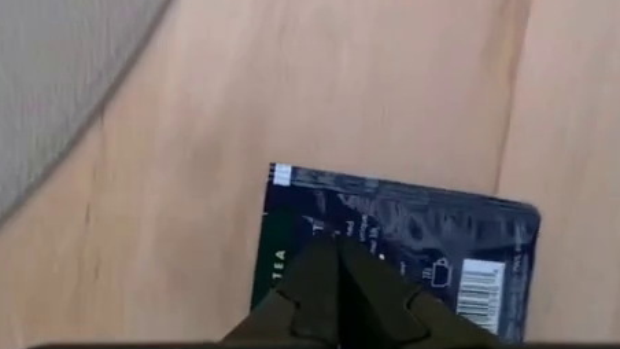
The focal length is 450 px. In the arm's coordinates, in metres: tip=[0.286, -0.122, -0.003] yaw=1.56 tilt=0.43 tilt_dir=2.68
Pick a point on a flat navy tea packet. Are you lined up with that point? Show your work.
Flat navy tea packet: pixel (428, 239)
Where the gripper would land: (327, 255)
Error right in the image ≈ 0.023 m
Error up in the image ≈ 0.004 m
Image right, in the arm's axes = (cos(yaw), sin(yaw)) = (cos(1.56), sin(1.56)) = (0.011, 1.000)
Image up, in the arm's axes = (-sin(yaw), cos(yaw)) = (-1.000, 0.011)
Move = error right × image right + error up × image up = 0.023 × (0.011, 1.000) + 0.004 × (-1.000, 0.011) = (-0.004, 0.023) m
New position = tip + move = (0.286, -0.122) + (-0.004, 0.023) = (0.282, -0.099) m
Distance to move = √((-0.004)² + 0.023²) = 0.023 m
Lined up (within 0.02 m)? 0.023 ≥ 0.02, so no
